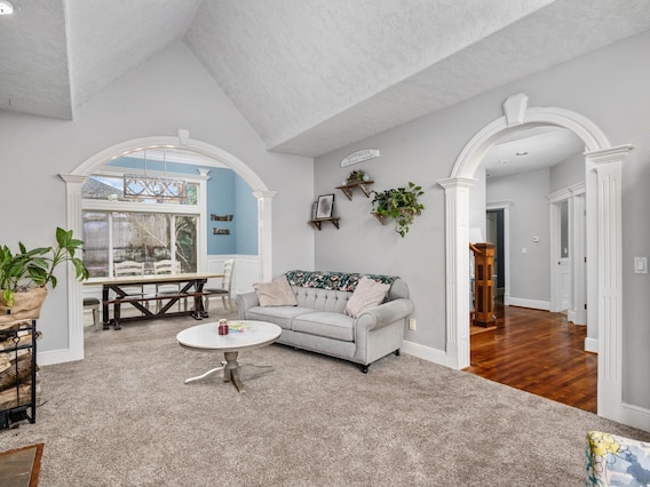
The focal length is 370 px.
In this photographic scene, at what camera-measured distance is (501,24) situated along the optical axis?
7.81 feet

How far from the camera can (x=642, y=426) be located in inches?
98.2

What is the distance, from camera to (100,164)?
406 cm

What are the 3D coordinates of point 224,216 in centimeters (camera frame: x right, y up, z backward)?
(-223, 60, -825)

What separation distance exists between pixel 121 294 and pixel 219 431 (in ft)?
13.2

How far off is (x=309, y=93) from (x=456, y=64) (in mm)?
1672

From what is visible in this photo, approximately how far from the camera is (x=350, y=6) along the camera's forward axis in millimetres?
2951

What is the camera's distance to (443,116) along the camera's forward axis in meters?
3.79

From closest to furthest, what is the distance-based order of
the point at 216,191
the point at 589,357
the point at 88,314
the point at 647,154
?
the point at 647,154, the point at 589,357, the point at 88,314, the point at 216,191

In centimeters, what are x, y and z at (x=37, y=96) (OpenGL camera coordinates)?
(-258, 132, -330)

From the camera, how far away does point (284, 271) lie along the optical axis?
5.38 meters

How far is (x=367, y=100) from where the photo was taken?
3.53 meters

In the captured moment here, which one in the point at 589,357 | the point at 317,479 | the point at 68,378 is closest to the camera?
the point at 317,479

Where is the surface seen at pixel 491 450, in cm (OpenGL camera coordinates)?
(98, -123, -222)

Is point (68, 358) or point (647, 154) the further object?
point (68, 358)

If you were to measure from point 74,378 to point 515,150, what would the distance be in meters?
6.21

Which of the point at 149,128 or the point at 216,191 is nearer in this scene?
the point at 149,128

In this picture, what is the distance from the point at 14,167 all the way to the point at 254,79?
265 cm

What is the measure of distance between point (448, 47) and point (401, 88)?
62 centimetres

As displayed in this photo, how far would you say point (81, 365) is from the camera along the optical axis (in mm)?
3778

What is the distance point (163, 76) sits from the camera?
14.6 feet

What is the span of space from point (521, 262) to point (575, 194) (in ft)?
6.85

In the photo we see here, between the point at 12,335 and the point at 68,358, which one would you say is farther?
the point at 68,358
